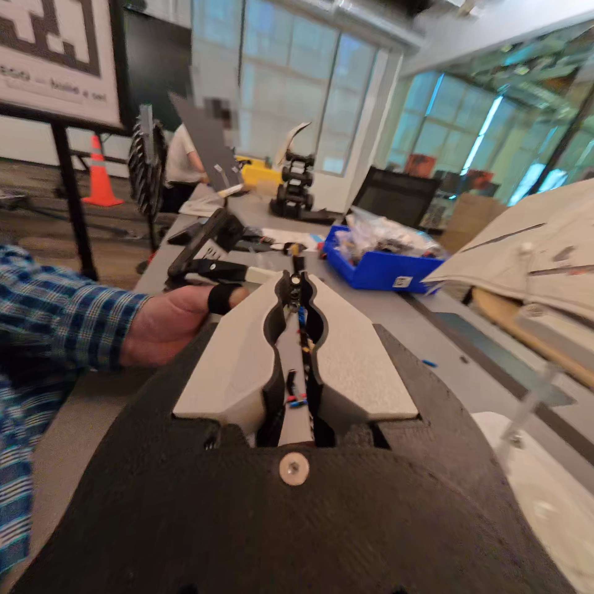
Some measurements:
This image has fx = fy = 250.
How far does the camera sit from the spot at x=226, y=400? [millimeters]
Around 66 millimeters
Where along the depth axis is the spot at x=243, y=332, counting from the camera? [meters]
Around 0.09 meters
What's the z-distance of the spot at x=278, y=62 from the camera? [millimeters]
Around 4042 millimeters
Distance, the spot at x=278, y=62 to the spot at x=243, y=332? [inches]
Around 217 inches
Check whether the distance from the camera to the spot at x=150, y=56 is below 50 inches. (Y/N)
N
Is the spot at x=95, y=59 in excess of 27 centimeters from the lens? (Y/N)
Y
